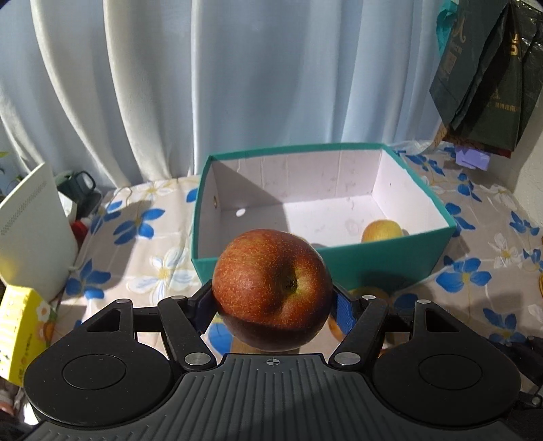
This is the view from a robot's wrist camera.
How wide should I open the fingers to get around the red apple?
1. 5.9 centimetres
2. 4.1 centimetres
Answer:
1
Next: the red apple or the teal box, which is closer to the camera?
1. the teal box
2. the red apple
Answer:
2
